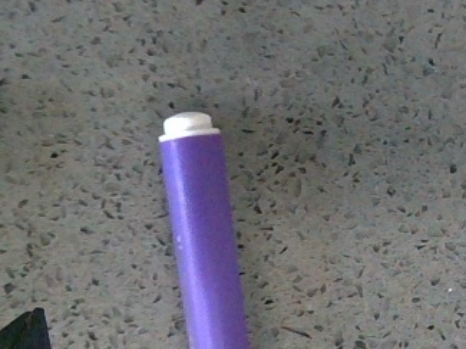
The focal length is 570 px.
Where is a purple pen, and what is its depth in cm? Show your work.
Position in the image: (189, 141)
Edges: (190, 336), (245, 329)
Span in pixels = √((245 - 190)² + (336 - 329)²) = 55 px
True span ≈ 1.4 cm
Distance from the camera = focal length × true span / span in pixels = 570 × 1.4 / 55 = 14.5 cm
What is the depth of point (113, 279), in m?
0.15
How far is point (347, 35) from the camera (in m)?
0.14
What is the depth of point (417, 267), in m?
0.15
